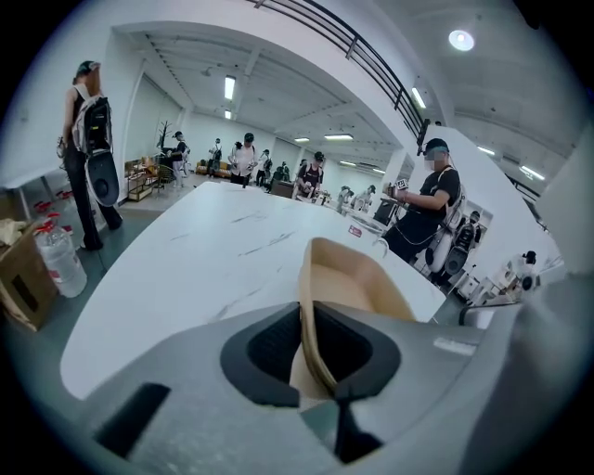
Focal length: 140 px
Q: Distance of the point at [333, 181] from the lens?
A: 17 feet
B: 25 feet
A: A
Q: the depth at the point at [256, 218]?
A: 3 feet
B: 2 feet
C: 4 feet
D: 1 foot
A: D
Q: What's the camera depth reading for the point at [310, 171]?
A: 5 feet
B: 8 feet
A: B
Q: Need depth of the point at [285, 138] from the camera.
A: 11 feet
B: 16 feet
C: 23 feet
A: B
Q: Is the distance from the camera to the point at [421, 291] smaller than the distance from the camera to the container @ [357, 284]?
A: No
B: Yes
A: A
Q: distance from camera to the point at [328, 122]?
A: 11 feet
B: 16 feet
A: A
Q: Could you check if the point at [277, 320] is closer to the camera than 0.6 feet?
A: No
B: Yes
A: B
